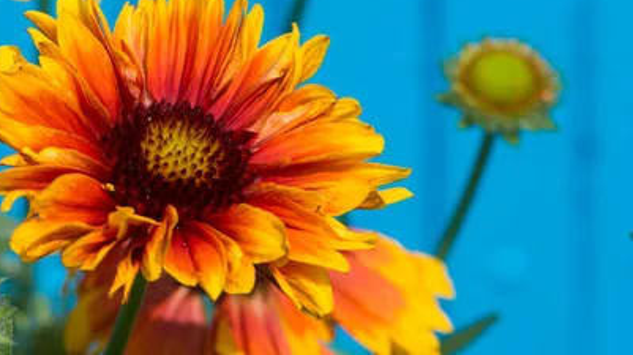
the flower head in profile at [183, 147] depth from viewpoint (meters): 0.35
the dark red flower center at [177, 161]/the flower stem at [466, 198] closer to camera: dark red flower center
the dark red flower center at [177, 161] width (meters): 0.02
